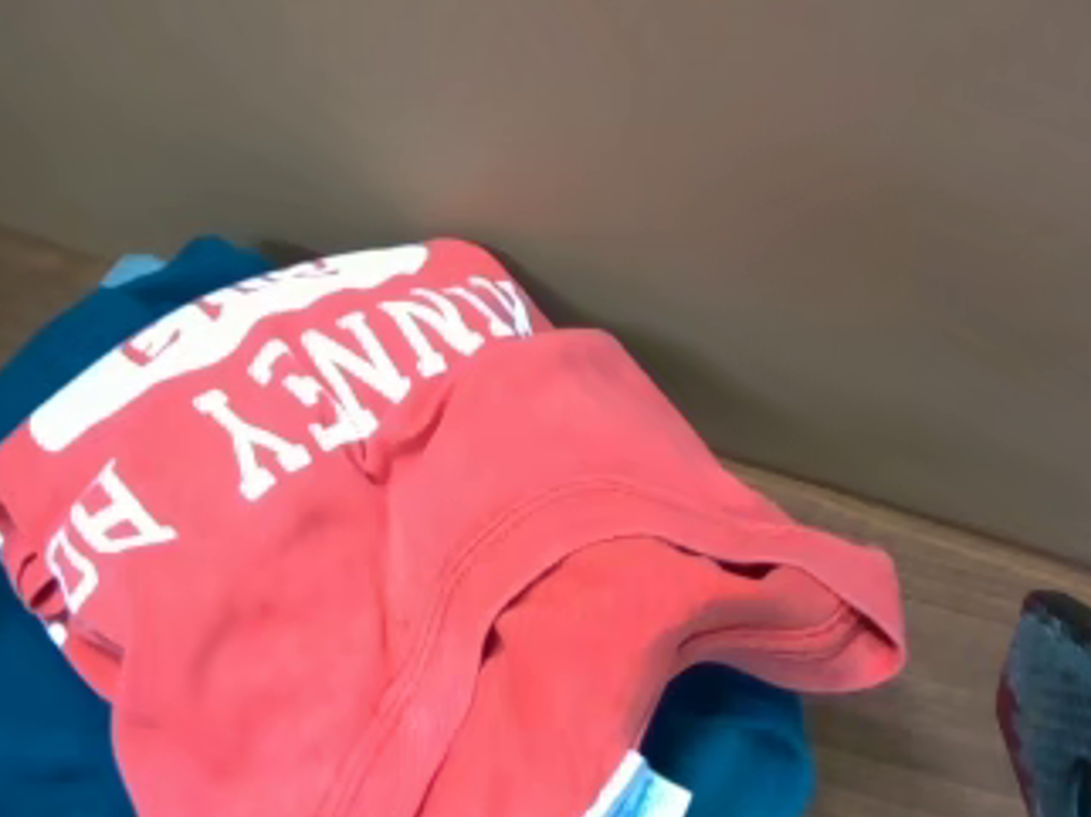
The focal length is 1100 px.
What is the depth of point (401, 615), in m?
0.296
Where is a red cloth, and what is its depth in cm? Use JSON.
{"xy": [384, 540], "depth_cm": 31.0}
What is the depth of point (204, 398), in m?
0.328
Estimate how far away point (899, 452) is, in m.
0.433
